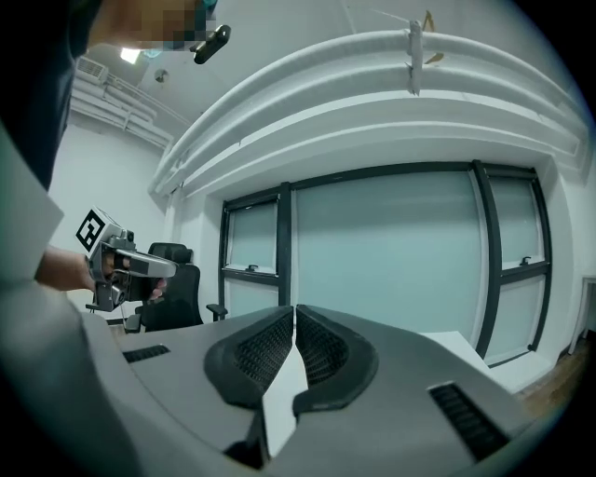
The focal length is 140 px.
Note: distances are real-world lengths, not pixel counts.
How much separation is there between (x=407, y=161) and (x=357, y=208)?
21.82 inches

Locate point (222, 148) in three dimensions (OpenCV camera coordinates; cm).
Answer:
(-64.5, -75.0, 100.3)

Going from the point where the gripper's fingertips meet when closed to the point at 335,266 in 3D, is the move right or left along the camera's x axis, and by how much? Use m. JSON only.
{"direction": "right", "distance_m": 0.313}

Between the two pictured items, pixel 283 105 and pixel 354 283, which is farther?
pixel 354 283

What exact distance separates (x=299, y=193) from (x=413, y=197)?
98.3cm

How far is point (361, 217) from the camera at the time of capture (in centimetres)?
105.0

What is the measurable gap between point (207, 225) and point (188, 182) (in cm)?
75.5

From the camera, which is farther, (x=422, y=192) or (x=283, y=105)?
(x=422, y=192)

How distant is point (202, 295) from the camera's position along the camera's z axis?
1392 mm

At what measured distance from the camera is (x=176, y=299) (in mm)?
857

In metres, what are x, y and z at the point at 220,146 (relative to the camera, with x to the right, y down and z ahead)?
(-0.652, -0.755, 0.980)

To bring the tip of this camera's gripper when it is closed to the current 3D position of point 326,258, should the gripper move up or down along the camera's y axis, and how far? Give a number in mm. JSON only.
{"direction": "down", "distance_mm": 130}

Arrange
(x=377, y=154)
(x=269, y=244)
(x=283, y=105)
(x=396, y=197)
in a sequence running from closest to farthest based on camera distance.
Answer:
(x=283, y=105) < (x=377, y=154) < (x=396, y=197) < (x=269, y=244)

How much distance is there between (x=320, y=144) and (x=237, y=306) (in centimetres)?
184.5

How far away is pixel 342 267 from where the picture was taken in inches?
42.32

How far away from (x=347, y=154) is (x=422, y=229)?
2.528 feet

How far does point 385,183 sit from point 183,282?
6.062 feet

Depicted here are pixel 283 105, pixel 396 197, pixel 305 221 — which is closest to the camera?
pixel 283 105

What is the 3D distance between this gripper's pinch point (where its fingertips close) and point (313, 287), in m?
1.134

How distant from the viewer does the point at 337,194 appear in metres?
1.160

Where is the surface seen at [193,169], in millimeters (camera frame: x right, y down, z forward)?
(-1107, -714, 1208)

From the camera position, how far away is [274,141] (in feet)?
3.332

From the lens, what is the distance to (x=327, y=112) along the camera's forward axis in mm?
755

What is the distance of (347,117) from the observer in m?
0.763

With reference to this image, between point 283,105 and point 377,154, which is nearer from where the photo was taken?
point 283,105

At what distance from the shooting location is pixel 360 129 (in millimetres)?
781

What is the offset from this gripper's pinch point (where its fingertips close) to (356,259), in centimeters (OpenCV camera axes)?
(45.9, 12.5, 92.9)
